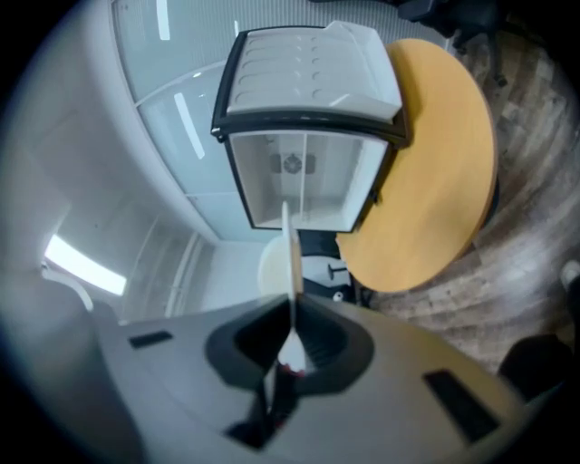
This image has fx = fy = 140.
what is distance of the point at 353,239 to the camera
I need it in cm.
I'd estimate 60.3 centimeters.
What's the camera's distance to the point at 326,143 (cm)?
45.9 centimeters, roughly.
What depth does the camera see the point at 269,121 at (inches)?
Maybe 9.2 inches.
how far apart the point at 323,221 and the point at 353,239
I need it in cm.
I get 17.6 centimeters.
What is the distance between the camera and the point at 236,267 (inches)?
I'd estimate 81.2 inches.
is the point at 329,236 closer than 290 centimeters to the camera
Yes.
